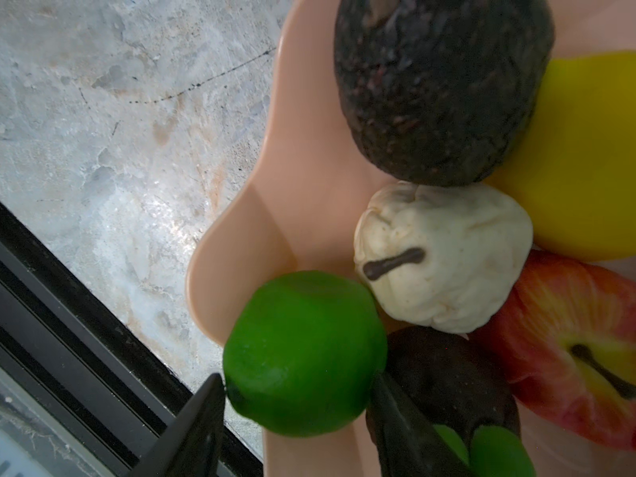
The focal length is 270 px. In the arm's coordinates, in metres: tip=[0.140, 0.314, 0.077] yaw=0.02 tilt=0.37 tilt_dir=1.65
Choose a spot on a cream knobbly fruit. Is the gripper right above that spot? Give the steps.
Cream knobbly fruit: pixel (442, 255)
Spot straight below the gripper: (294, 387)
Offset right in the picture ≈ 0.046 m
Offset up in the picture ≈ 0.045 m
Picture right, in the arm's axes = (cos(yaw), sin(yaw)) = (cos(0.02), sin(0.02)) = (1.000, 0.020)
Picture up, in the arm's axes = (-sin(yaw), cos(yaw)) = (-0.020, 1.000)
Move = offset right × picture right + offset up × picture up = 0.046 × (1.000, 0.020) + 0.045 × (-0.020, 1.000) = (0.045, 0.046) m
Goal = tip + move = (0.140, 0.314) + (0.045, 0.046) = (0.185, 0.360) m
Length of the move = √(0.045² + 0.046²) = 0.064 m
Lined up (within 0.02 m)? 0.064 ≥ 0.02, so no
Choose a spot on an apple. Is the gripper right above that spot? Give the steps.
Apple: pixel (586, 351)
Spot straight below the gripper: (294, 387)
Offset right in the picture ≈ 0.104 m
Offset up in the picture ≈ 0.012 m
Picture right, in the arm's axes = (cos(yaw), sin(yaw)) = (cos(0.02), sin(0.02)) = (1.000, 0.020)
Picture up, in the arm's axes = (-sin(yaw), cos(yaw)) = (-0.020, 1.000)
Move = offset right × picture right + offset up × picture up = 0.104 × (1.000, 0.020) + 0.012 × (-0.020, 1.000) = (0.104, 0.014) m
Goal = tip + move = (0.140, 0.314) + (0.104, 0.014) = (0.244, 0.328) m
Length of the move = √(0.104² + 0.014²) = 0.105 m
Lined up (within 0.02 m)? 0.105 ≥ 0.02, so no
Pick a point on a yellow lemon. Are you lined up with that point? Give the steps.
Yellow lemon: pixel (598, 157)
Spot straight below the gripper: (294, 387)
Offset right in the picture ≈ 0.098 m
Offset up in the picture ≈ 0.074 m
Picture right, in the arm's axes = (cos(yaw), sin(yaw)) = (cos(0.02), sin(0.02)) = (1.000, 0.020)
Picture up, in the arm's axes = (-sin(yaw), cos(yaw)) = (-0.020, 1.000)
Move = offset right × picture right + offset up × picture up = 0.098 × (1.000, 0.020) + 0.074 × (-0.020, 1.000) = (0.097, 0.076) m
Goal = tip + move = (0.140, 0.314) + (0.097, 0.076) = (0.237, 0.390) m
Length of the move = √(0.097² + 0.076²) = 0.123 m
Lined up (within 0.02 m)? 0.123 ≥ 0.02, so no
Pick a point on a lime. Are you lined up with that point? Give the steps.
Lime: pixel (303, 355)
Spot straight below the gripper: (294, 387)
Offset right in the picture ≈ 0.003 m
Offset up in the picture ≈ 0.017 m
Picture right, in the arm's axes = (cos(yaw), sin(yaw)) = (cos(0.02), sin(0.02)) = (1.000, 0.020)
Picture up, in the arm's axes = (-sin(yaw), cos(yaw)) = (-0.020, 1.000)
Move = offset right × picture right + offset up × picture up = 0.003 × (1.000, 0.020) + 0.017 × (-0.020, 1.000) = (0.003, 0.017) m
Goal = tip + move = (0.140, 0.314) + (0.003, 0.017) = (0.143, 0.331) m
Length of the move = √(0.003² + 0.017²) = 0.017 m
Lined up (within 0.02 m)? 0.017 < 0.02, so yes
